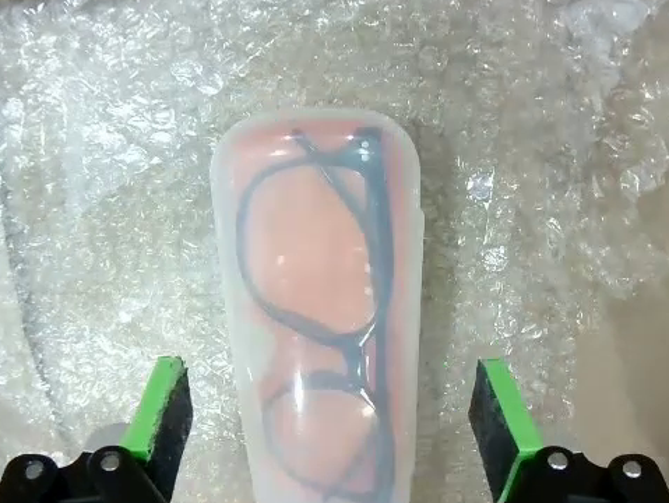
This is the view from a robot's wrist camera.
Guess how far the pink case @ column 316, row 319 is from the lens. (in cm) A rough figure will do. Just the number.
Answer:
16
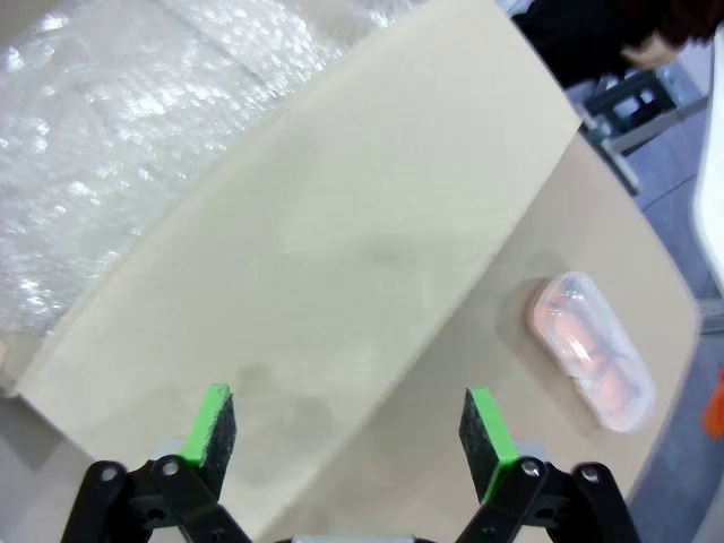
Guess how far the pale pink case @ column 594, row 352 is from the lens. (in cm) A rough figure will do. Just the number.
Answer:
32
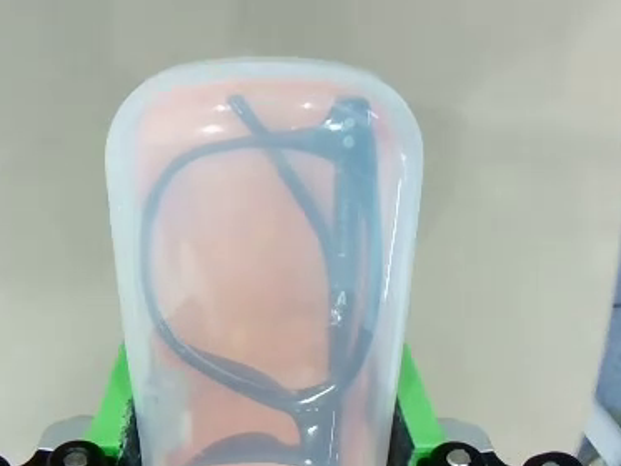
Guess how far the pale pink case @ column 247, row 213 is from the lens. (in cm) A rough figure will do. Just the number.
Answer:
11
